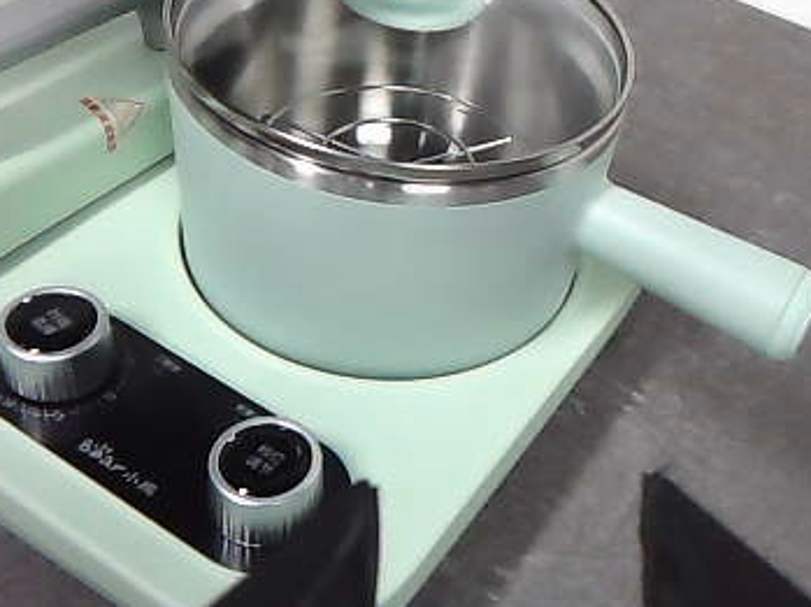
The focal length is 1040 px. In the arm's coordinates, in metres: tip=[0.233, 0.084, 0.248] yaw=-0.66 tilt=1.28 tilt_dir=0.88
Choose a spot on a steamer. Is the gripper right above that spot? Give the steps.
Steamer: at (384, 254)
Spot straight below the gripper: below the image
Gap right in the image: about -0.026 m
Gap up in the image: about 0.177 m
Image right, in the arm's axes = (cos(yaw), sin(yaw)) = (cos(-0.66), sin(-0.66)) = (0.790, -0.613)
Image up, in the arm's axes = (-sin(yaw), cos(yaw)) = (0.613, 0.790)
Move = gap right * image right + gap up * image up = -0.026 * (0.790, -0.613) + 0.177 * (0.613, 0.790) = (0.088, 0.156) m
Goal = tip + move = (0.233, 0.084) + (0.088, 0.156) = (0.321, 0.240) m
Length of the move = sqrt(0.088^2 + 0.156^2) = 0.179 m
Lined up (within 0.02 m)? 0.179 >= 0.02, so no
